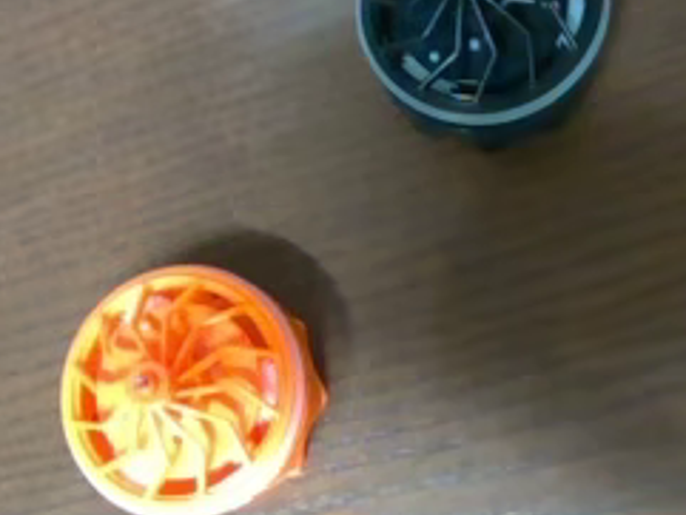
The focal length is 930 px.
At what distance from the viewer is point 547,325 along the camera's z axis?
19.6cm

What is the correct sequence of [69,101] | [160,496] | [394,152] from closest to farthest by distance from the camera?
[160,496]
[394,152]
[69,101]

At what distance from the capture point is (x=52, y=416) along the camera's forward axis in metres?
0.22

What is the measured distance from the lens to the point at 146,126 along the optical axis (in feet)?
0.76

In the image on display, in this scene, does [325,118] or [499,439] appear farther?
[325,118]

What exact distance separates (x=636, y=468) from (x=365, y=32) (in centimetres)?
10.6

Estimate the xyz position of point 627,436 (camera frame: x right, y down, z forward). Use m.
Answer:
(0.060, 0.038, 0.186)

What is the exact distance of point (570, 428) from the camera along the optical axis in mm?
190

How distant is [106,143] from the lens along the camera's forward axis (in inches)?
9.13

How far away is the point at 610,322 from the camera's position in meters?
0.19

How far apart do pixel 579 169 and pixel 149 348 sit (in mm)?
99

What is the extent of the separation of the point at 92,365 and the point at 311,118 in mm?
74

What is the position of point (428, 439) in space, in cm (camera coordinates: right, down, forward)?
(1.9, 4.0, 19.7)

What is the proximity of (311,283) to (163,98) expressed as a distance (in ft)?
0.19

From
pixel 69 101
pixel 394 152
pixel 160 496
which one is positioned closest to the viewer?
pixel 160 496

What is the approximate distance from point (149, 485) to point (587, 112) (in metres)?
0.12

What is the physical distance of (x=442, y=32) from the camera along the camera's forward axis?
0.622 ft

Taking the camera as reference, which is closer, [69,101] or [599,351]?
[599,351]

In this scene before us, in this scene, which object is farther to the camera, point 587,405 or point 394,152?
point 394,152

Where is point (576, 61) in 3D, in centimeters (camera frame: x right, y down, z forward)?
(4.7, -3.9, 18.4)

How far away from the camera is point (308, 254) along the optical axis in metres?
0.21

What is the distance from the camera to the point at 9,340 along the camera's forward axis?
0.748 ft

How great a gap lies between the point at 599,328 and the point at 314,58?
9.1cm
